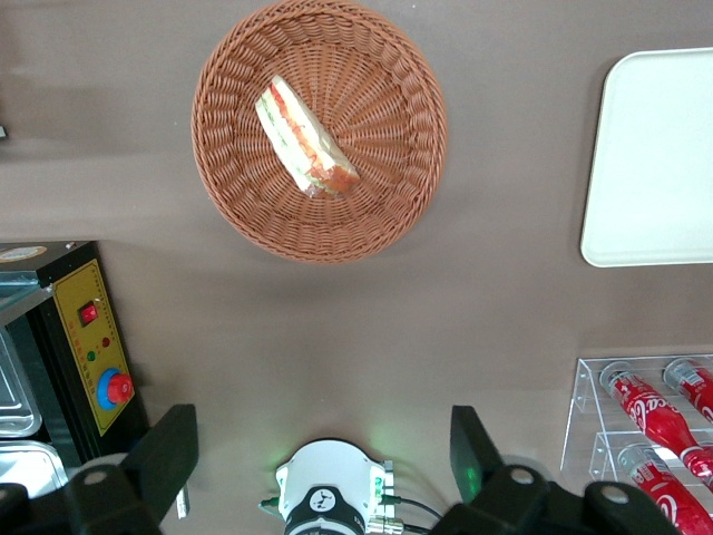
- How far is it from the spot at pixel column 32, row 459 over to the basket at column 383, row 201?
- About 0.562 m.
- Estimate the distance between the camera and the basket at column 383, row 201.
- About 0.557 m.
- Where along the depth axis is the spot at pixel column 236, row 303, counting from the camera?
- About 0.637 m.
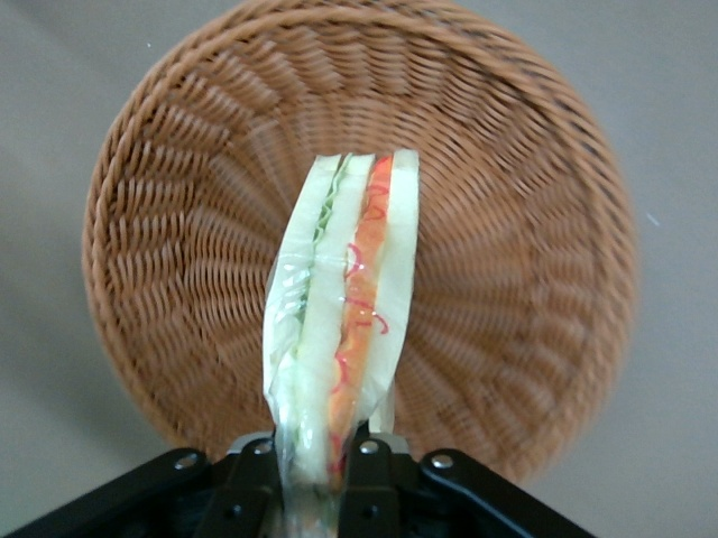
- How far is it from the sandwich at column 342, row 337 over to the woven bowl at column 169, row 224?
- About 0.188 m.
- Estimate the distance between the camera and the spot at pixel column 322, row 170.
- About 0.166 m.
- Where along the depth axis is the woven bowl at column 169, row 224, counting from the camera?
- About 0.274 m.
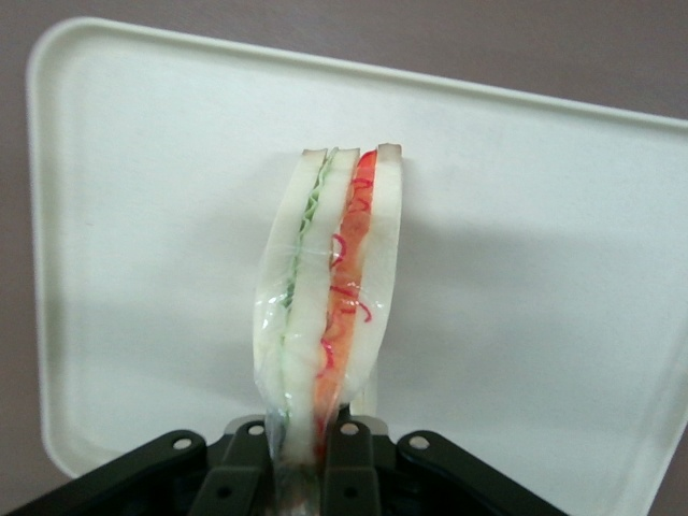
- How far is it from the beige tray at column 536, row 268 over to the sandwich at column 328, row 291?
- About 0.149 m.
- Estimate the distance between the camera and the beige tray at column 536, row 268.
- About 0.229 m.
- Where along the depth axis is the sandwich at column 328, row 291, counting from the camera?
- About 0.129 m.
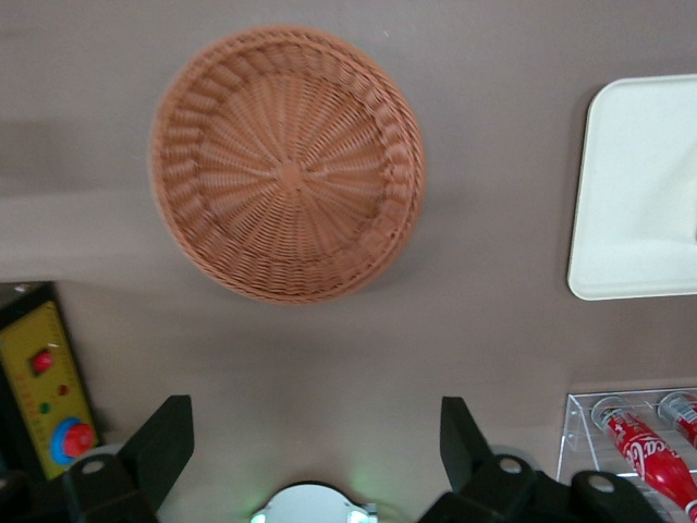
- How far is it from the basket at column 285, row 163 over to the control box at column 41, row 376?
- About 0.406 m.
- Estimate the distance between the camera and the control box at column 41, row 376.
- About 0.526 m.
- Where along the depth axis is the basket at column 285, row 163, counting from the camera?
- About 0.492 m.
